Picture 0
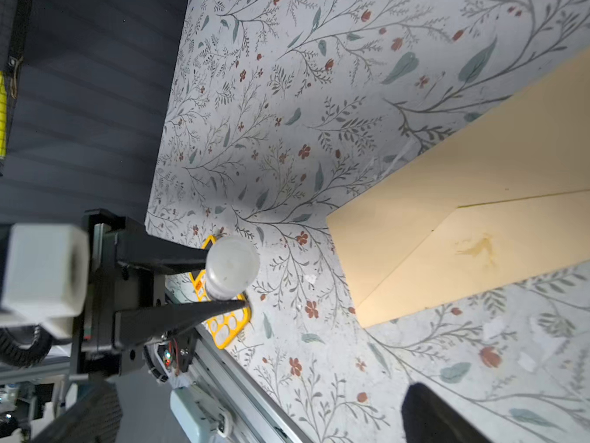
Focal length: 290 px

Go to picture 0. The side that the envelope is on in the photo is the right.
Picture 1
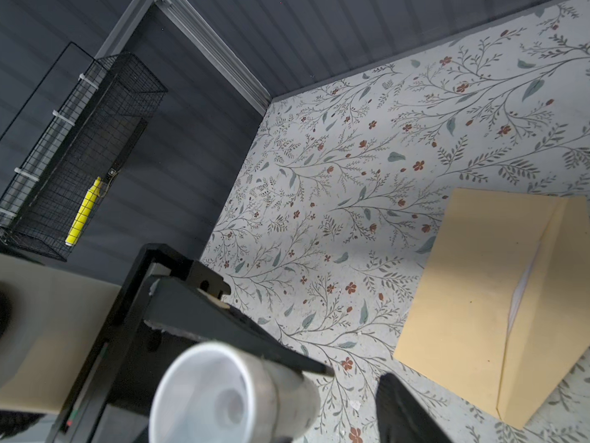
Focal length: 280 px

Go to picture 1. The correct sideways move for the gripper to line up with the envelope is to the right.
